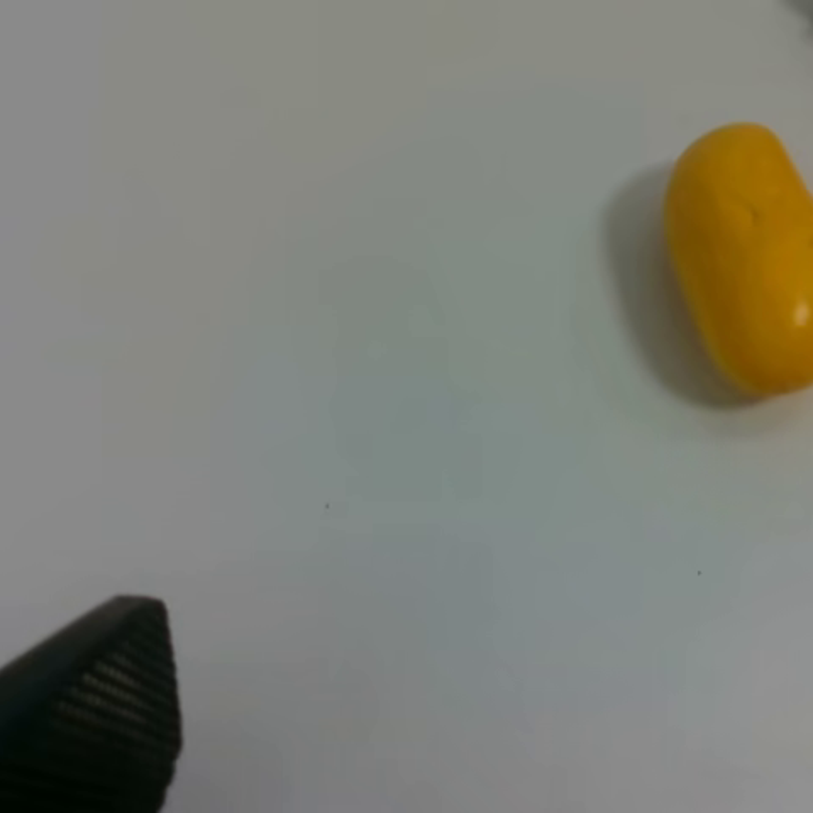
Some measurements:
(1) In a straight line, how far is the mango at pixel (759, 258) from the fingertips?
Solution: around 26.0 centimetres
